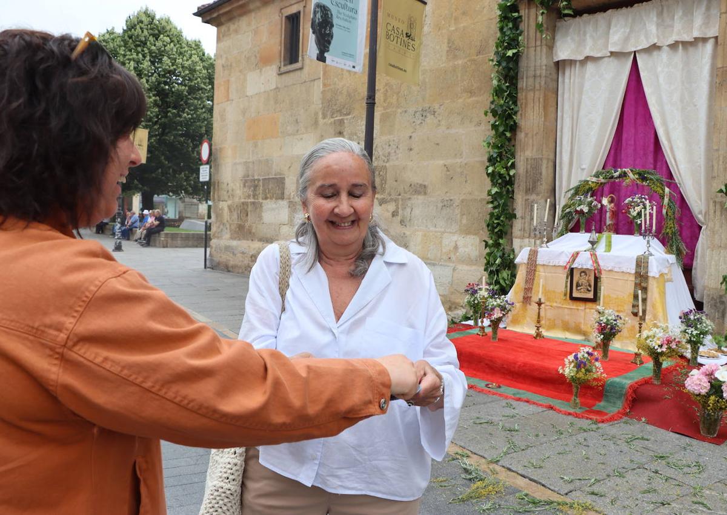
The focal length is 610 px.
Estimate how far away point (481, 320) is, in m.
6.895
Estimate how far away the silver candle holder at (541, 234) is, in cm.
759.8
